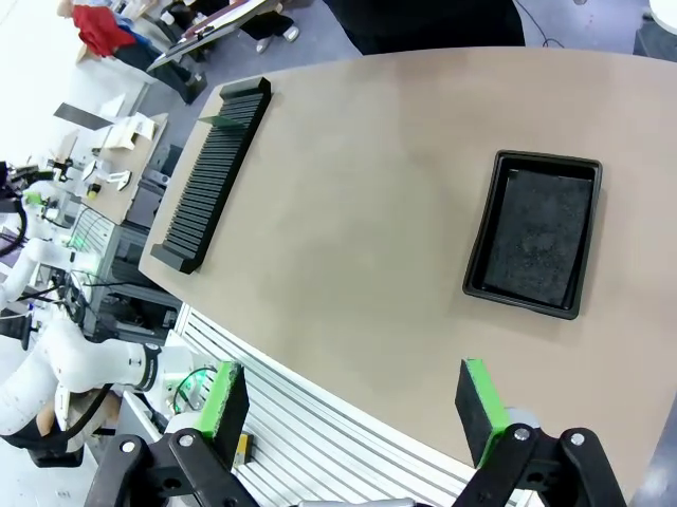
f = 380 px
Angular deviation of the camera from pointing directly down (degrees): 40
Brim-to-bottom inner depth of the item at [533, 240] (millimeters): 20
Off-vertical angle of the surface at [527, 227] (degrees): 89
